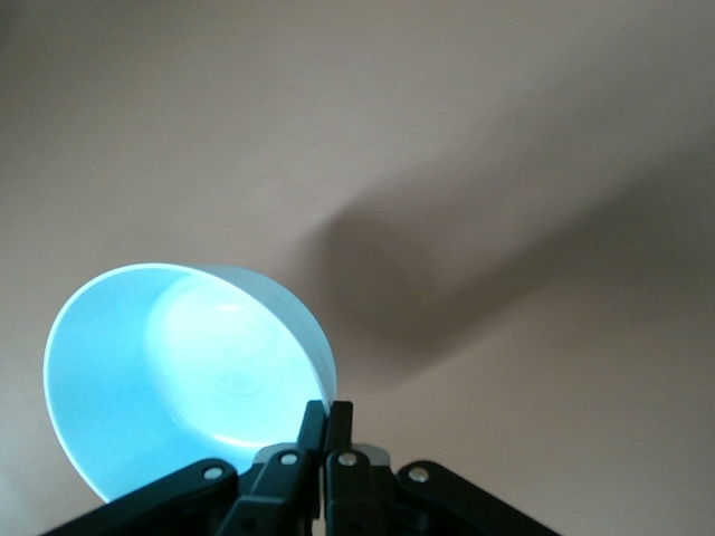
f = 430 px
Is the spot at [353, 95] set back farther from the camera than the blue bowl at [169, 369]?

yes

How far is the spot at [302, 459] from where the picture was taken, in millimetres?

118 millimetres

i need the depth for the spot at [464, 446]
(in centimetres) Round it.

31 centimetres

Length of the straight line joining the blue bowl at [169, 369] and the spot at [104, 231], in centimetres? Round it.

18 centimetres

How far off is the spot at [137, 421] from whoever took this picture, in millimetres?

193 millimetres

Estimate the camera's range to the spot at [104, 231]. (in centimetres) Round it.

33 centimetres

